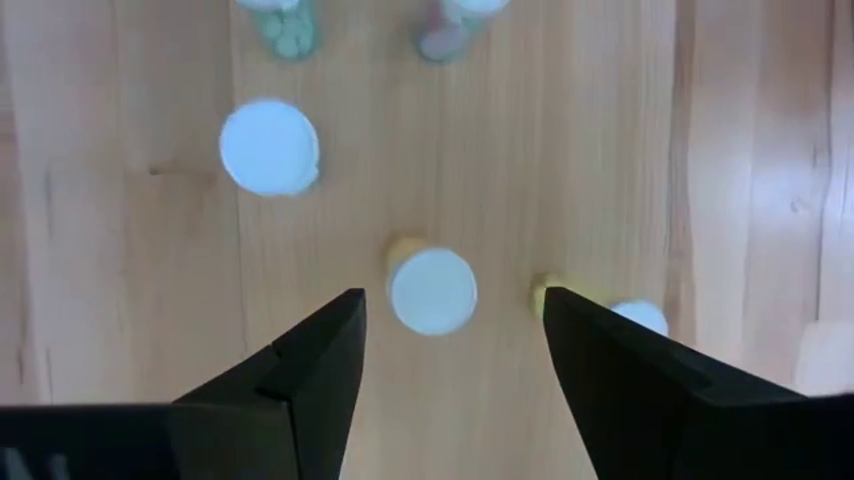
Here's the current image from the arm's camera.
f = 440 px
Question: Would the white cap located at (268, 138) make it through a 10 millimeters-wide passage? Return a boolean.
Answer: False

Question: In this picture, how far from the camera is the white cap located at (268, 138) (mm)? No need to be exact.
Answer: 119 millimeters.

